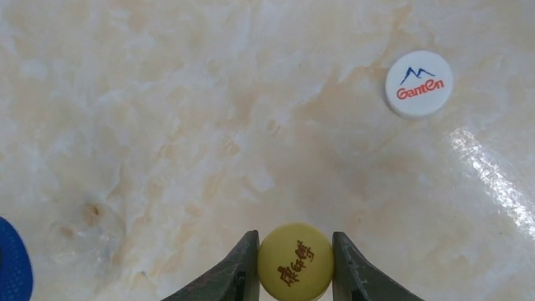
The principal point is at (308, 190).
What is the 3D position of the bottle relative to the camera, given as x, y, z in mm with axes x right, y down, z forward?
(-142, 26, 170)

